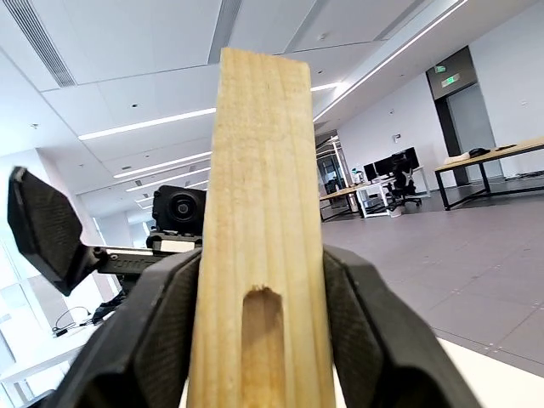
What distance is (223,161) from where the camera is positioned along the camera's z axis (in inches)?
3.59

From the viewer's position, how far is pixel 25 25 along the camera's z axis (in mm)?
1600

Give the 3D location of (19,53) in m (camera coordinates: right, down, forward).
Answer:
(-1.731, -1.218, 1.751)

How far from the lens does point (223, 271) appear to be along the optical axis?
0.252ft

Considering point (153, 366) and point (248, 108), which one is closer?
point (153, 366)

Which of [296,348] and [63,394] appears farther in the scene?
[296,348]

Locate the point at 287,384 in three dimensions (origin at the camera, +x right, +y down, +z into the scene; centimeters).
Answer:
(0.6, 4.3, 7.0)

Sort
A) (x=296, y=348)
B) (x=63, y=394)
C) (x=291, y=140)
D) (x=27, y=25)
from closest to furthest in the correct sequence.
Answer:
(x=63, y=394), (x=296, y=348), (x=291, y=140), (x=27, y=25)

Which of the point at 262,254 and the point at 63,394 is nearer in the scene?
the point at 63,394

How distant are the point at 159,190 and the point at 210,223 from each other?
153 mm

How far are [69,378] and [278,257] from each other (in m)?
0.056

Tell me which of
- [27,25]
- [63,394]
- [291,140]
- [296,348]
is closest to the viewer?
[63,394]

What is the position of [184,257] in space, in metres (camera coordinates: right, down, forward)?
(-0.026, 0.010, 0.082)

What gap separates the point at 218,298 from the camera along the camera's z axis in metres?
0.074

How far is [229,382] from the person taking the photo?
69 millimetres

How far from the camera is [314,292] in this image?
77 millimetres

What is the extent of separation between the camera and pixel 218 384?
0.226 ft

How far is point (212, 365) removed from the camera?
0.227 ft

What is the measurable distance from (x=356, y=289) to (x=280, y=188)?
1.69 inches

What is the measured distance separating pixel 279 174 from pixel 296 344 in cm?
5.5

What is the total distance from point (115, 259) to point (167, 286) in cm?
14.0

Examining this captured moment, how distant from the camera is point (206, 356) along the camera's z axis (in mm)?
69
